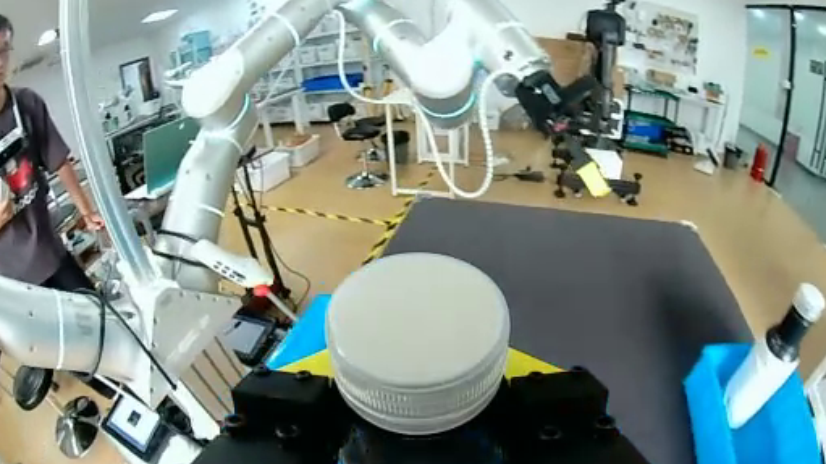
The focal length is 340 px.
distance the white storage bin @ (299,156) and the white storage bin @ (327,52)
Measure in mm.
1955
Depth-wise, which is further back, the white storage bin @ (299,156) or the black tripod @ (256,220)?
white storage bin
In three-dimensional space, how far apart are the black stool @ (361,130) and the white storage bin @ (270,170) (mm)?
873
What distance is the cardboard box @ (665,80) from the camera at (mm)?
3468
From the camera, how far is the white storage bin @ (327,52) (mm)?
4048
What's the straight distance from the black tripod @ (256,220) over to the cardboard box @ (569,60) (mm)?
3761
